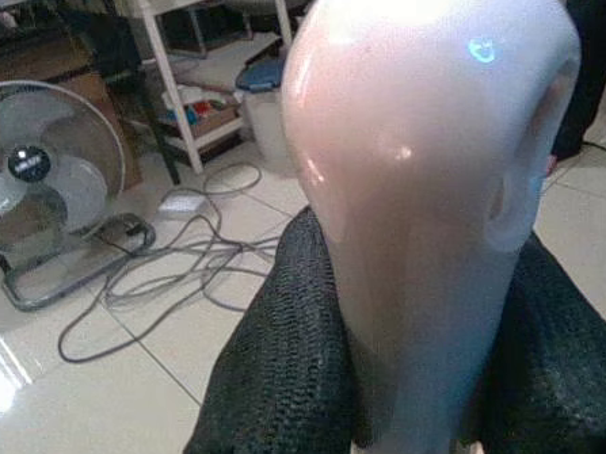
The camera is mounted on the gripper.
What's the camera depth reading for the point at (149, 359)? 3.9ft
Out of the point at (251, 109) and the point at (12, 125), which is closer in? the point at (12, 125)
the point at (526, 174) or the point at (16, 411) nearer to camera the point at (526, 174)
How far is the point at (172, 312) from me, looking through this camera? 4.2ft
